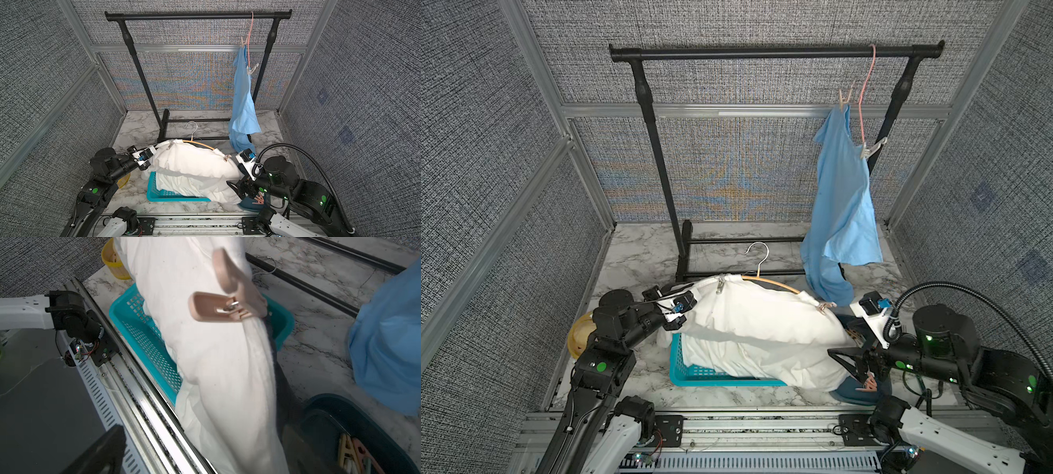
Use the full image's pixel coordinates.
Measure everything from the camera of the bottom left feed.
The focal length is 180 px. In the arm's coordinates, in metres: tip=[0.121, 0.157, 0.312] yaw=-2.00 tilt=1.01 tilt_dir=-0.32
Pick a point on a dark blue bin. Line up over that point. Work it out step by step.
Dark blue bin: at (403, 458)
Spot straight below the gripper: (231, 446)
Offset right in the picture ≈ 0.242 m
Offset up in the picture ≈ -0.014 m
Picture right, in the arm's axes = (cos(yaw), sin(yaw)) = (cos(-2.00), sin(-2.00)) = (-0.416, -0.909)
Picture up, in the arm's axes = (-sin(yaw), cos(yaw)) = (0.909, -0.416)
Move = offset right × picture right + offset up × picture up = 0.242 × (-0.416, -0.909) + (-0.014) × (0.909, -0.416) = (-0.113, -0.214) m
New position = tip + move = (0.121, 0.157) + (-0.113, -0.214) = (0.008, -0.057) m
Distance to move = √((-0.113)² + (-0.214)²) = 0.242 m
Lined up before moving (within 0.02 m)? 0.242 ≥ 0.02, so no
